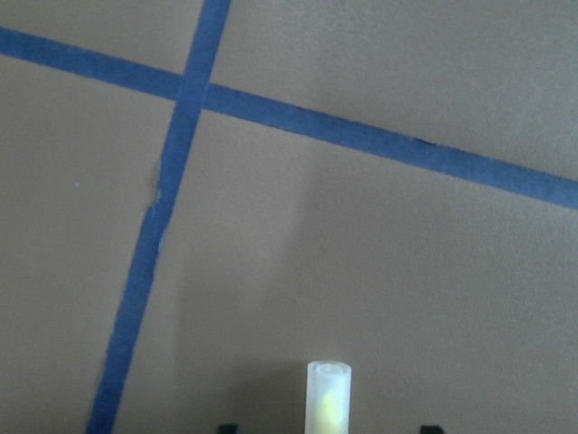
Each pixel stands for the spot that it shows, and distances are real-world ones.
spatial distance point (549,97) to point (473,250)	6.4 cm
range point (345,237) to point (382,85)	5.9 cm
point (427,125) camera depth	15.7 cm
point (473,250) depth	15.7 cm
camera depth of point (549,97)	15.6 cm
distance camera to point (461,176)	15.7 cm
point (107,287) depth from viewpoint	15.9 cm
